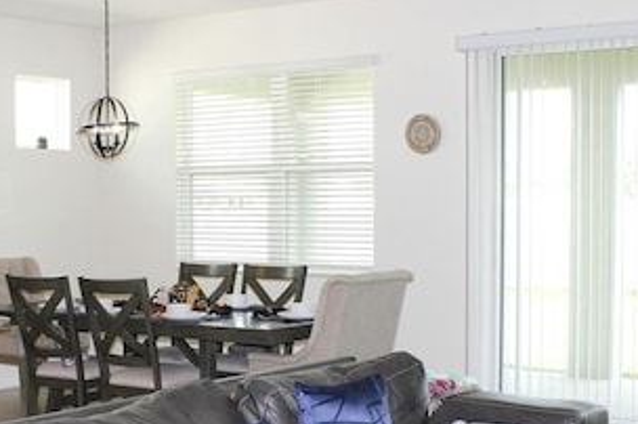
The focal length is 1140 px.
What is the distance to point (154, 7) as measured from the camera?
8.08 metres

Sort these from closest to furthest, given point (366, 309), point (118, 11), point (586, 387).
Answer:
point (366, 309), point (586, 387), point (118, 11)

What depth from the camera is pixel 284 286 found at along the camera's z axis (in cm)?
832

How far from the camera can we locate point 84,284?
19.3 feet

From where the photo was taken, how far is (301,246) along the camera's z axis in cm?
819

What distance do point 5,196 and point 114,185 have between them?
1.00 m

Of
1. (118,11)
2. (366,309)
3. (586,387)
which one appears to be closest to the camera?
(366,309)

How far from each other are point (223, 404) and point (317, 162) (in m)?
4.92

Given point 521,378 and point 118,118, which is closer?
point 521,378

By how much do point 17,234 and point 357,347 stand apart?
11.9 ft

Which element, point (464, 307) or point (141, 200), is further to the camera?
point (141, 200)

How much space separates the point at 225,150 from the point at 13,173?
157cm

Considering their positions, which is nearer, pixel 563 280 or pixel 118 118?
pixel 563 280

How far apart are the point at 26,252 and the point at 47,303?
247cm

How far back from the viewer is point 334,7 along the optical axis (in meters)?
7.87

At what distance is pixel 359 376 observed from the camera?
371 centimetres

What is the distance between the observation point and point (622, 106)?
22.3 ft

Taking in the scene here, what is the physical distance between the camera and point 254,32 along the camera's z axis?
27.1 feet

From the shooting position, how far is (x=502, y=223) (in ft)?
23.7

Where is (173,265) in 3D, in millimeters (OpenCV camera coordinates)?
(-1115, 410, 8702)

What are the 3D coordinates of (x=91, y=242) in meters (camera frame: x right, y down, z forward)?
(-1.80, 0.24, 8.99)

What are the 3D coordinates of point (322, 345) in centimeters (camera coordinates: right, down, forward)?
(2, 65, 558)

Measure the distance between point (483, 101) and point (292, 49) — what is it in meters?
1.53
